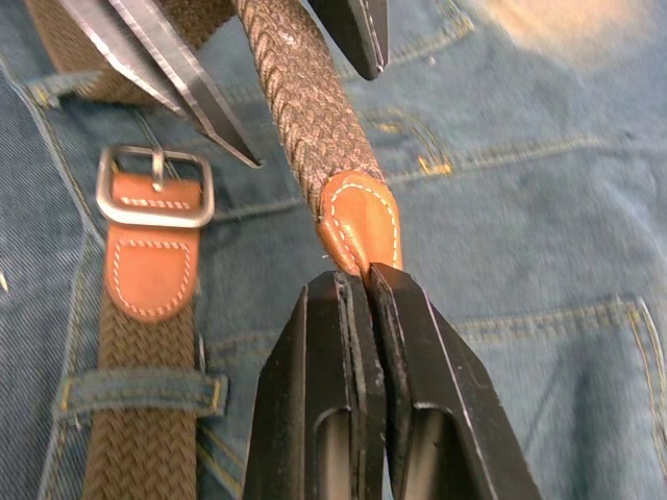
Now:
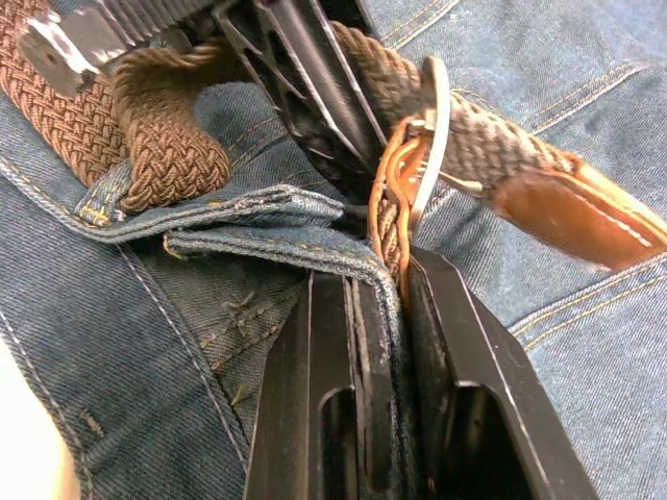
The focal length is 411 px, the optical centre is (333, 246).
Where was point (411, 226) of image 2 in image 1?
moved
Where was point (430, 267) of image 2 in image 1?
on the gripper
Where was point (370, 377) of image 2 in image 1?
on the gripper
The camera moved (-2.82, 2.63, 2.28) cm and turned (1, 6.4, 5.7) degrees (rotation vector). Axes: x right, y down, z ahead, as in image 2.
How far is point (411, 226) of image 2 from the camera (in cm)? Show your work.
Match in image 1: it moved, so can't triangulate
Depth by eye: about 8.2 cm
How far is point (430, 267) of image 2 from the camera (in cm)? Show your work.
Match in image 1: it moves with the camera, so can't triangulate
Depth by eye: about 7.5 cm
